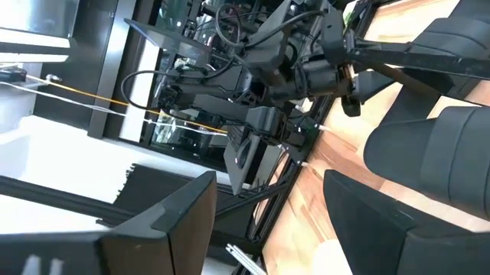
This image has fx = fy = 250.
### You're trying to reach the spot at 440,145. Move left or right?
Right.

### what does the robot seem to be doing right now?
not clear, its gripper is open and empty

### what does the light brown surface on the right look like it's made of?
wood

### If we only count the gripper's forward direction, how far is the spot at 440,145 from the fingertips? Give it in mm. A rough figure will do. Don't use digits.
One hundred four millimetres.

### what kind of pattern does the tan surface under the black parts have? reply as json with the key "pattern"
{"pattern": "wood grain"}

